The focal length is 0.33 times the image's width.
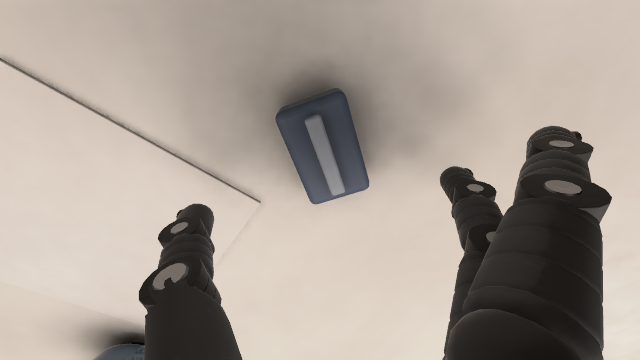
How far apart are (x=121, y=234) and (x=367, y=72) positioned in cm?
23.7

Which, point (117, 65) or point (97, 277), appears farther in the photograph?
point (97, 277)

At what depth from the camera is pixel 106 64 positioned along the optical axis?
0.463ft

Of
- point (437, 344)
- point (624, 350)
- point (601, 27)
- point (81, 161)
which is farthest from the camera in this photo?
point (624, 350)

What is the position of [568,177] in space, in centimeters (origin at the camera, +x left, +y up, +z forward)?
(-7.0, 0.1, 6.5)

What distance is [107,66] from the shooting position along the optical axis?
5.58 inches

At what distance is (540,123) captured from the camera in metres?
0.167

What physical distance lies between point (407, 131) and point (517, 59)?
0.254ft

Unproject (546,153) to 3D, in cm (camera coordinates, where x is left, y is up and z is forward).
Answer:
(-7.8, 0.9, 8.0)

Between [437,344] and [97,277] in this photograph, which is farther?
[437,344]

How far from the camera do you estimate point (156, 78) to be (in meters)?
0.146

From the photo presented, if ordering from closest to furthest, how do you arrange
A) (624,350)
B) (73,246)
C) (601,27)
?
(601,27) < (73,246) < (624,350)

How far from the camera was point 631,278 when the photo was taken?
253mm

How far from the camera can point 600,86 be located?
15.6cm

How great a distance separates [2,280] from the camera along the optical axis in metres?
0.220

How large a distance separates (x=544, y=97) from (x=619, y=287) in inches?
10.74

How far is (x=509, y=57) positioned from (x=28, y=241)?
39.6cm

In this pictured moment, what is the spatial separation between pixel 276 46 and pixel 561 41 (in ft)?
0.575

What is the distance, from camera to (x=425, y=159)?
17.8cm

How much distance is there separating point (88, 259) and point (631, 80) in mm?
445

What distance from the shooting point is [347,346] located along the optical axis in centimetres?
30.0

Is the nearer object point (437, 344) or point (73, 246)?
point (73, 246)

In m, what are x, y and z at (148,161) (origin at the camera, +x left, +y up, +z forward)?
(0.124, 0.013, 0.168)
